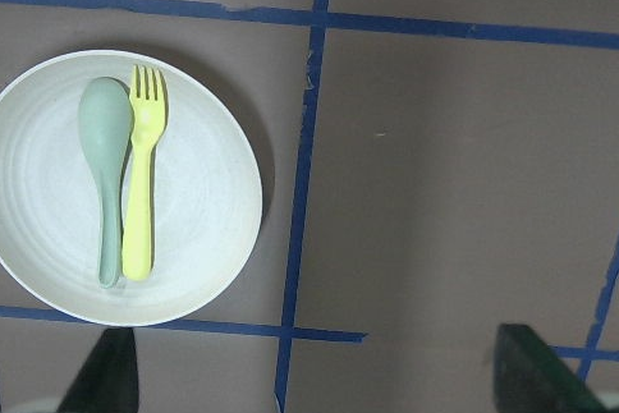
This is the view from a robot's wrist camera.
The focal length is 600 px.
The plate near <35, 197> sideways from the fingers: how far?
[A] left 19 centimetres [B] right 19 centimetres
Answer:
A
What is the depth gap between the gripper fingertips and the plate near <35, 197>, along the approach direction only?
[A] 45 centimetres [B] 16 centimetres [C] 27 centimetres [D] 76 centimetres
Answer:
C
